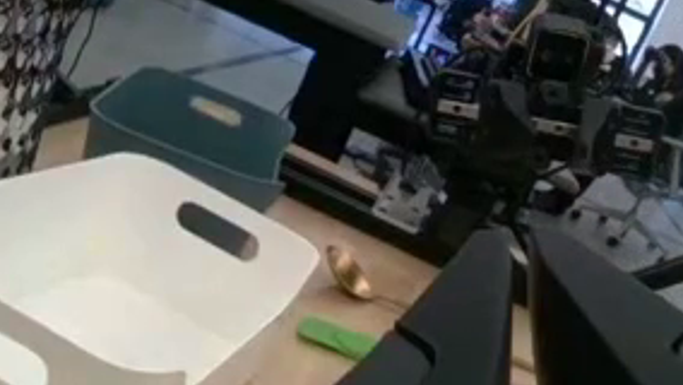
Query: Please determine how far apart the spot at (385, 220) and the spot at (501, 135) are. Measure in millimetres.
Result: 217mm
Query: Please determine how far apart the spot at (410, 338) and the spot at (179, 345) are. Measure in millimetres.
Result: 413mm
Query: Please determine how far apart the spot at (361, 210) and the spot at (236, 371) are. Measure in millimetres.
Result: 389mm
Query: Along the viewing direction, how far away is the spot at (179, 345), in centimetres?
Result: 46.9cm
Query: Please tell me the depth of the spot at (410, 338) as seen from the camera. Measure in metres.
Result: 0.074m
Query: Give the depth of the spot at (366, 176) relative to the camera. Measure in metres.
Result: 0.920m
